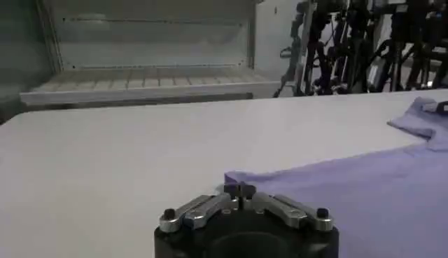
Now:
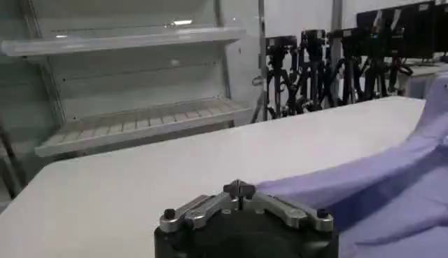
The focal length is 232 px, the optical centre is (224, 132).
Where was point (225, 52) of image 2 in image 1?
[255, 12]
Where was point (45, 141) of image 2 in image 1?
[34, 88]
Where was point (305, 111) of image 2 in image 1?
[335, 94]
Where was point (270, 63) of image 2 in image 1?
[307, 32]
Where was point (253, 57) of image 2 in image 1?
[286, 23]
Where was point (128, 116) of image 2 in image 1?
[135, 72]
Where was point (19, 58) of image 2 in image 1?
out of view
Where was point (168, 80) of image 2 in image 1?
[185, 38]
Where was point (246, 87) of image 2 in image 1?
[272, 58]
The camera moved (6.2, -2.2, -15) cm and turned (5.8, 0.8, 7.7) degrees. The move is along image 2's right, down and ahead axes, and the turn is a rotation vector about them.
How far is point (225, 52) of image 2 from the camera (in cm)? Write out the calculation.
Match in image 1: (255, 12)
Lens distortion: small
Without the rotation = (255, 12) rotated by (-5.8, -0.8, -7.7) degrees = (236, 38)
Disparity in y = 38 - 52 = -14 px
Pixels from centre = 38 - 132 = -94 px
Depth = (focal length * move down - pixels from centre * move ahead) / disparity = (232 * (-2.2) - (-94) * (-15)) / (-14) = (-510.4 - 1410) / (-14) = -1920.4 / (-14) = 137.2 cm
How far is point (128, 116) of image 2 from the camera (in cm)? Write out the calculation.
Match in image 1: (135, 72)
Lens distortion: small
Without the rotation = (135, 72) rotated by (-5.8, -0.8, -7.7) degrees = (127, 109)
Disparity in y = 109 - 116 = -7 px, too small to triangulate
Estimated depth: about 120.5 cm
